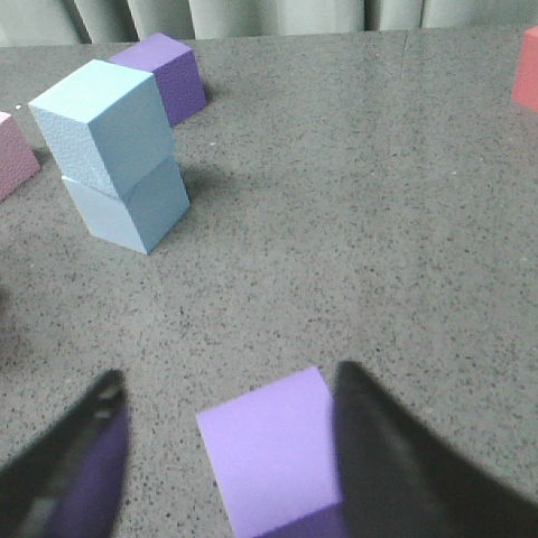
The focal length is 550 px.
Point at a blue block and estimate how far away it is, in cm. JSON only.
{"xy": [101, 118], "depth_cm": 33.6}
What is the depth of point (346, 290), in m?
0.360
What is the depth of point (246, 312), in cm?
36.5
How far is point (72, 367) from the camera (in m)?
0.360
